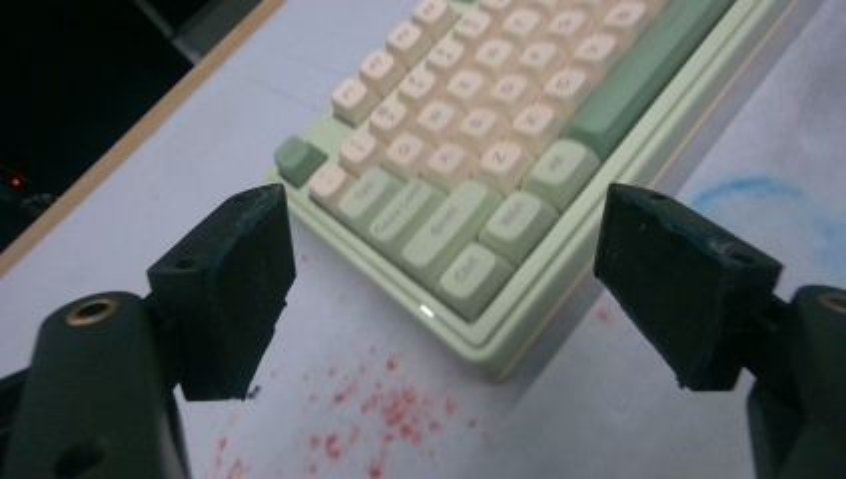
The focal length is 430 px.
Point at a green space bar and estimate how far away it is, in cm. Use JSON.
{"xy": [615, 106], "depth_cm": 14.7}
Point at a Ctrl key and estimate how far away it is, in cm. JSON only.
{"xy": [473, 278], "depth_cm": 13.4}
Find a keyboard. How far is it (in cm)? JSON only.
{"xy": [521, 102], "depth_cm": 16.5}
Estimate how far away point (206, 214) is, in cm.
26.1
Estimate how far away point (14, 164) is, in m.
1.288
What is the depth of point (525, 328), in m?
0.136
